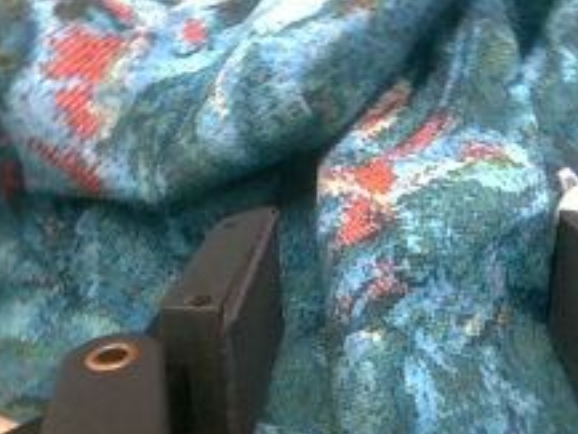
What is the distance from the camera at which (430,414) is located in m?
0.08

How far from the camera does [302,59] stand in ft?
0.35

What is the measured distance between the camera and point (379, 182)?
0.10 meters

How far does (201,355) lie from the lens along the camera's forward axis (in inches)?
2.85

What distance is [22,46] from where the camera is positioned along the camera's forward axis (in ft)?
0.38

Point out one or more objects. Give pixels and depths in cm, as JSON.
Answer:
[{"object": "shirt", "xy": [134, 73], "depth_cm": 11.6}]

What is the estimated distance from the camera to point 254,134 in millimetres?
106

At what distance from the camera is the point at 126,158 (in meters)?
0.10

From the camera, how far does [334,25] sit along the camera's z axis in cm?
10.1

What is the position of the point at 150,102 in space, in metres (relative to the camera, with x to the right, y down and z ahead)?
(-0.026, -0.022, 0.114)

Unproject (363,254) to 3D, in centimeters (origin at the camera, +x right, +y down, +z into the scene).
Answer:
(1.2, 0.6, 9.0)

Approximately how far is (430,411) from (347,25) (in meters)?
0.07
